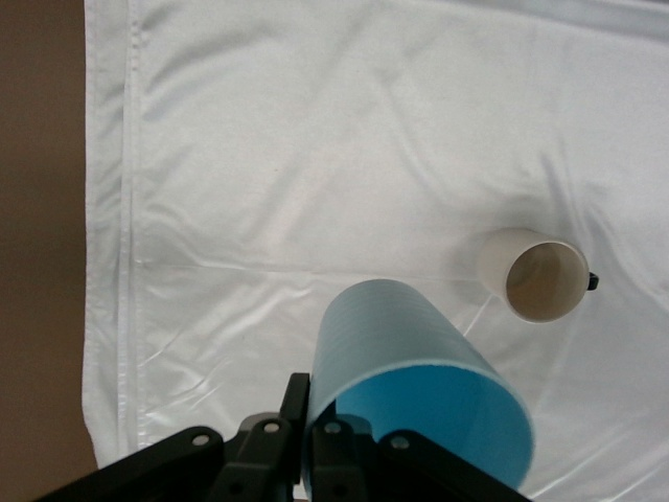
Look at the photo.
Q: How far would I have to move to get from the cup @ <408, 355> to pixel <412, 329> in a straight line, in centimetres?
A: Somewhere around 2.2 cm.
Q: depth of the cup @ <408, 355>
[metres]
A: 0.121 m or so.
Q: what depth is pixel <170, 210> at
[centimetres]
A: Somewhere near 46.7 cm.
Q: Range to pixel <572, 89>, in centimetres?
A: Roughly 45.7 cm from the viewpoint.
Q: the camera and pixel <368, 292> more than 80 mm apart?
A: Yes
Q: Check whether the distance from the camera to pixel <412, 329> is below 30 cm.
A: Yes
